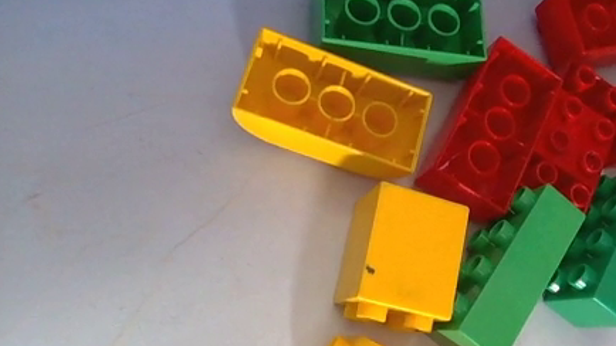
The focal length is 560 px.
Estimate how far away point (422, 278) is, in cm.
17.5
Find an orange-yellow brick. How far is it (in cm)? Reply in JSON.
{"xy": [307, 99], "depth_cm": 18.7}
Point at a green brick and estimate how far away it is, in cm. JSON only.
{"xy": [599, 284], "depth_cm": 19.7}
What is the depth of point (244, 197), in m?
0.20
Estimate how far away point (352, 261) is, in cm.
18.6
